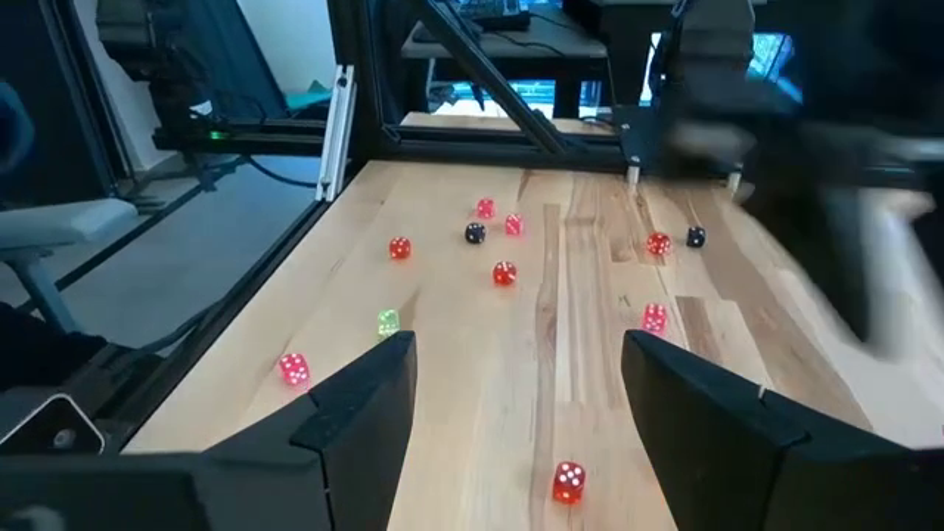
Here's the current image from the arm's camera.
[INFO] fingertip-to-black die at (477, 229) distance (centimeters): 30.9
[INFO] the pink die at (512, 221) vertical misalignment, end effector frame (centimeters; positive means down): 5.9
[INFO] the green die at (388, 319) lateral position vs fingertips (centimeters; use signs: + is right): -7.4
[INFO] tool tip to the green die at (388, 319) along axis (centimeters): 19.5
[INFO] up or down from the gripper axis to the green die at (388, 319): down
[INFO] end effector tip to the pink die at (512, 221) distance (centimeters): 32.6
